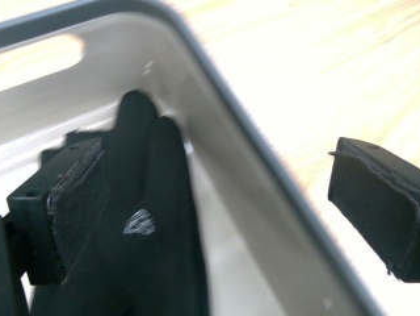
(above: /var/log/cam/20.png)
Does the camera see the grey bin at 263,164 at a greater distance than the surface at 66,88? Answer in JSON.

{"answer": false}

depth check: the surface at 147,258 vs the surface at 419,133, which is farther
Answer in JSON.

{"answer": "surface at 419,133"}

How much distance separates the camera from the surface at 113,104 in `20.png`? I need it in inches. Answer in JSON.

{"answer_in": 8.8}

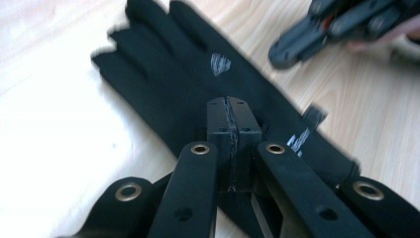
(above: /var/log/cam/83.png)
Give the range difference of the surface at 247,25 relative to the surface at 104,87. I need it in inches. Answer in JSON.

{"answer_in": 2.8}

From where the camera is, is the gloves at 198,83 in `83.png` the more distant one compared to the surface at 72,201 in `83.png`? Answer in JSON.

{"answer": true}

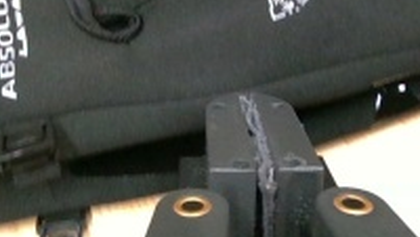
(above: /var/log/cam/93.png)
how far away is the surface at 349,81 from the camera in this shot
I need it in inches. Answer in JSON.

{"answer_in": 4.9}

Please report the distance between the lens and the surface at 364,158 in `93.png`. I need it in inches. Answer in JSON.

{"answer_in": 5.1}

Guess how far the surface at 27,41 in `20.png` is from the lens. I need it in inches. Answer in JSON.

{"answer_in": 5.8}

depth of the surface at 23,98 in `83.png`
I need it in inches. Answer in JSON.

{"answer_in": 5.5}

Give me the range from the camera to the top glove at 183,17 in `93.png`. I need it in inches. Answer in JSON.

{"answer_in": 5.0}

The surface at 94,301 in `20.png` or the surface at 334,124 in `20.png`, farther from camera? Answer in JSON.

{"answer": "surface at 334,124 in `20.png`"}

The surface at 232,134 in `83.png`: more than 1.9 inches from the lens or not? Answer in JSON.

{"answer": true}

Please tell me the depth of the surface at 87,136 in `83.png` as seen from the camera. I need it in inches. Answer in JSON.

{"answer_in": 5.5}

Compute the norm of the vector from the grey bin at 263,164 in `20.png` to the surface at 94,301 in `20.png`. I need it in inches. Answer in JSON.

{"answer_in": 5.2}

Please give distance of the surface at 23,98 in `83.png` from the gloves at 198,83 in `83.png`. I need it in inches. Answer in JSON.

{"answer_in": 4.6}

